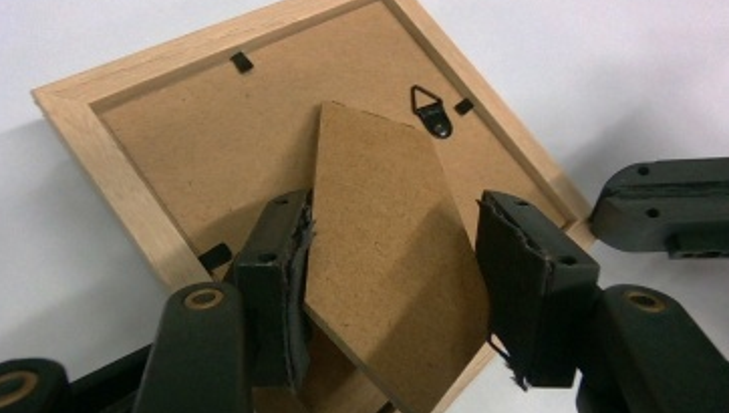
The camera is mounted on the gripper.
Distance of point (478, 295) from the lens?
84 millimetres
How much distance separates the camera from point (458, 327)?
77 millimetres
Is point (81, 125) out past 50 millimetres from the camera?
yep
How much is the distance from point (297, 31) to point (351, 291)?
95 millimetres
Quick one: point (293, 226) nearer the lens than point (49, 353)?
yep
